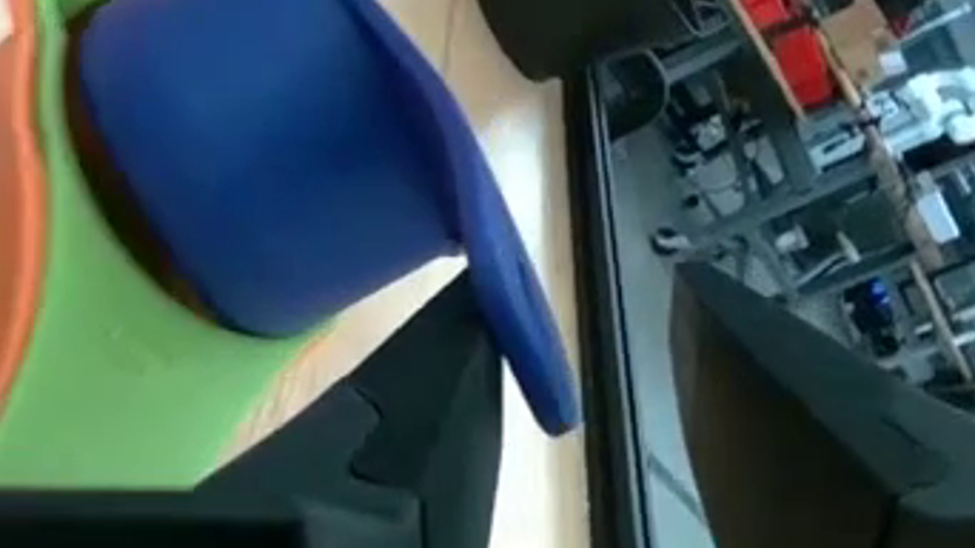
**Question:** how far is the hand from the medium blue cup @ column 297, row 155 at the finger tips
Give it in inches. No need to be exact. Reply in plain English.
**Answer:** roughly 2 inches

